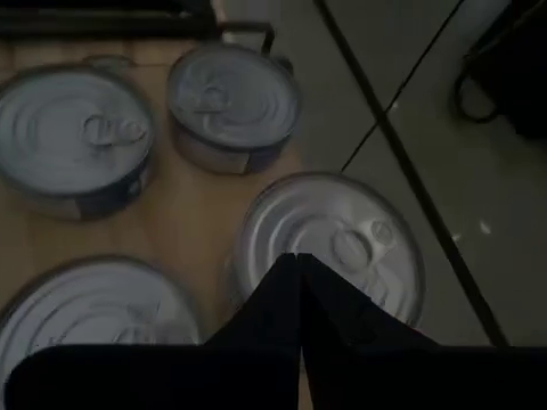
Can you see whether the spot at (214, 81) or the spot at (336, 317) is farther from the camera? the spot at (214, 81)
Depth to the spot at (411, 284), please. In m, please. 0.161 meters
Let me know the depth of the spot at (481, 245). In m, please. 1.480 meters
Is it the spot at (479, 336) or the spot at (181, 46) that's closer to the camera? the spot at (181, 46)
